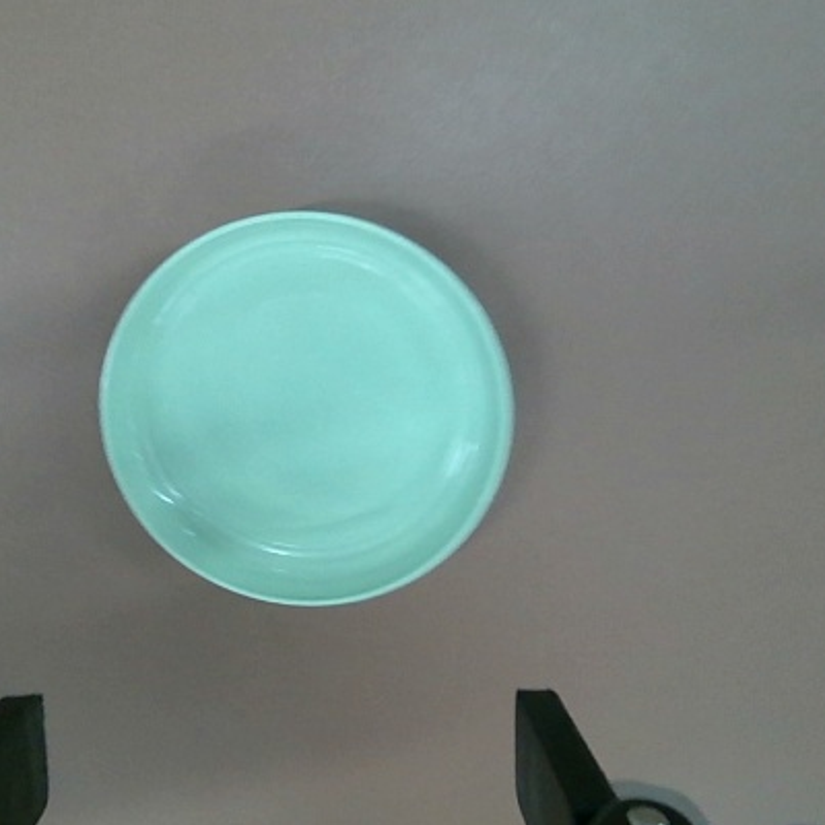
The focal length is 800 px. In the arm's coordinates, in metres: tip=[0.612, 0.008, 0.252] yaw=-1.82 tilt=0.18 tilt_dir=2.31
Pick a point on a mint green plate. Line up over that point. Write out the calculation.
Mint green plate: pixel (308, 382)
Spot straight below the gripper: (353, 404)
Gap right in the picture ≈ -0.023 m
Gap up in the picture ≈ 0.012 m
Picture right, in the arm's axes = (cos(yaw), sin(yaw)) = (cos(-1.82), sin(-1.82)) = (-0.247, -0.969)
Picture up, in the arm's axes = (-sin(yaw), cos(yaw)) = (0.969, -0.247)
Move = gap right * picture right + gap up * picture up = -0.023 * (-0.247, -0.969) + 0.012 * (0.969, -0.247) = (0.017, 0.019) m
Goal = tip + move = (0.612, 0.008) + (0.017, 0.019) = (0.629, 0.027) m
Length of the move = sqrt(0.017^2 + 0.019^2) = 0.025 m
Lined up to begin with (within 0.02 m)? 0.025 >= 0.02, so no
